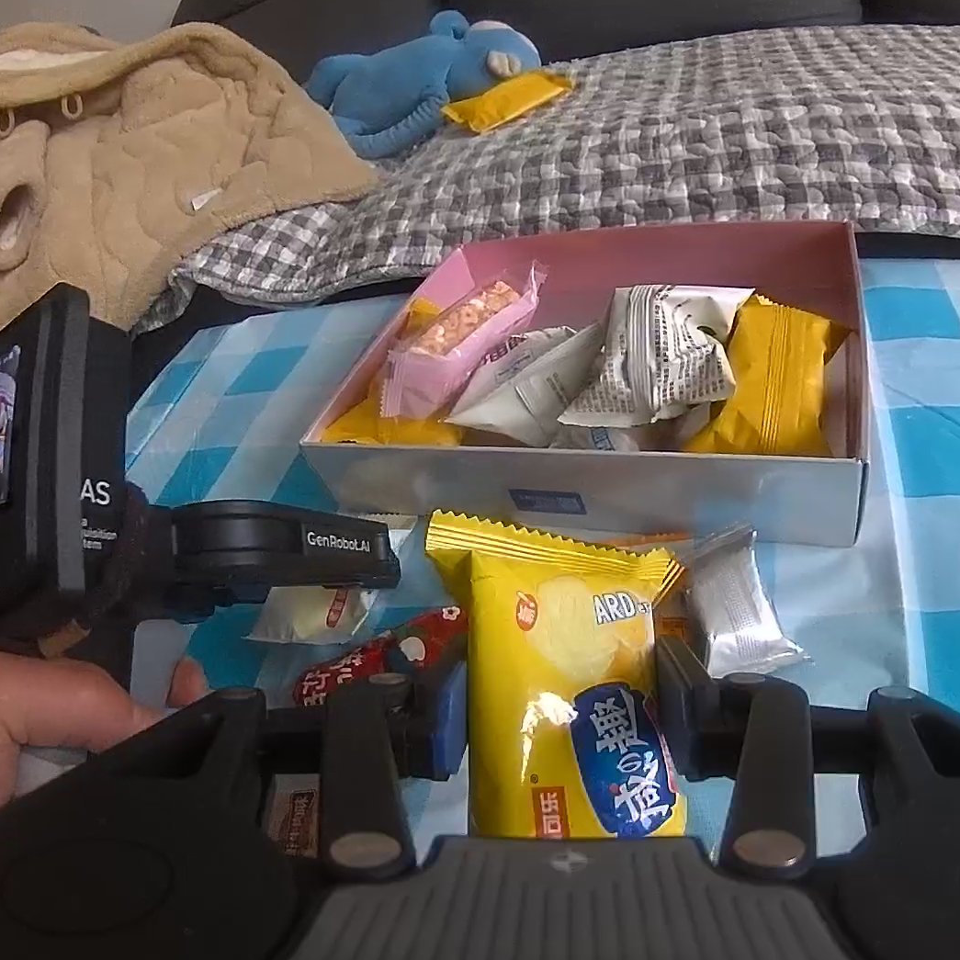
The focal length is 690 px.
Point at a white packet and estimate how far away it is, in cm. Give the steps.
Pixel: (665, 362)
Edge pixels: (655, 420), (658, 285)
Apparent size = sqrt((658 - 655)^2 + (420 - 285)^2) = 135 px
Actual size ≈ 5.6 cm
Distance = focal length * actual size / apparent size = 690 * 5.6 / 135 = 28.6 cm
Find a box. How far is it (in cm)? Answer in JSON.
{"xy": [798, 499], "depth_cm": 23.9}
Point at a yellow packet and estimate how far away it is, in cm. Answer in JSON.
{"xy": [569, 756], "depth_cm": 11.4}
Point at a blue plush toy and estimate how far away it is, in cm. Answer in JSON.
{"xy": [385, 101], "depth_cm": 68.9}
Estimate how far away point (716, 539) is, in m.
0.245
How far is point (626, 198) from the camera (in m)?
0.441
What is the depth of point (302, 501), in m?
0.365
